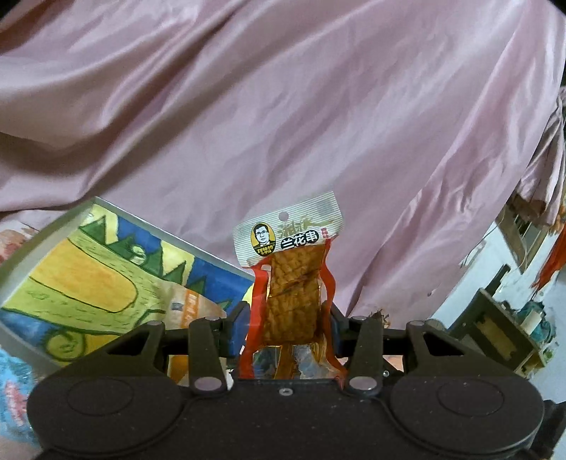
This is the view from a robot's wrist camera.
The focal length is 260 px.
Q1. How far into the scene is point x=297, y=308, counting from the camera in cm?
A1. 12.4 centimetres

Q2. Looking at this photo, what's the depth of point x=386, y=284 in cm?
A2. 60.7 centimetres

Q3. Looking from the camera, how much further away is point x=399, y=301 than point x=403, y=111 in cm?
A3. 26.3 centimetres

Q4. How far off is point x=465, y=238 from whoever took this picture in cm?
A4. 55.0 centimetres

Q5. Compute the norm of the vector from point x=465, y=238 to point x=212, y=278. Give it in cm.
A5. 58.7 centimetres

Q6. What is the distance between the camera and point x=136, y=128 in cm?
A6. 27.4 centimetres

Q7. If I'm looking through this camera, how far away is point x=212, y=278 in cm?
A7. 37.5 centimetres

